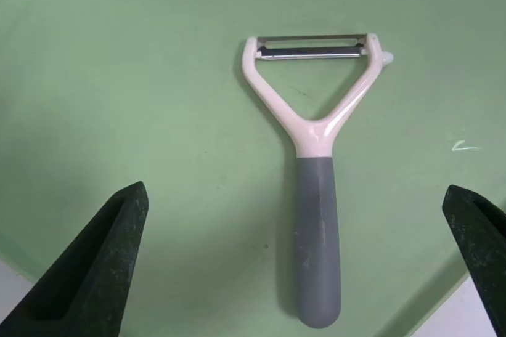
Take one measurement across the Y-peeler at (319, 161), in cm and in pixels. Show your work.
Real size ~ 14.3 cm
Opposite edges: (316, 35), (325, 327)
Size in pixels = sqrt((325 - 316)**2 + (327 - 35)**2) = 292 px
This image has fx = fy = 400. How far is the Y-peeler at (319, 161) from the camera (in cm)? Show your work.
Depth = focal length * real size / size in pixels = 400 * 14.3 / 292 = 19.6 cm
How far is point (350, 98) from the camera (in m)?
0.188
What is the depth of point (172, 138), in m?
0.199
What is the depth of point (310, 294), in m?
0.194
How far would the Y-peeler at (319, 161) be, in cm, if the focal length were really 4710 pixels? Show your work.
Depth = focal length * real size / size in pixels = 4710 * 14.3 / 292 = 230.7 cm
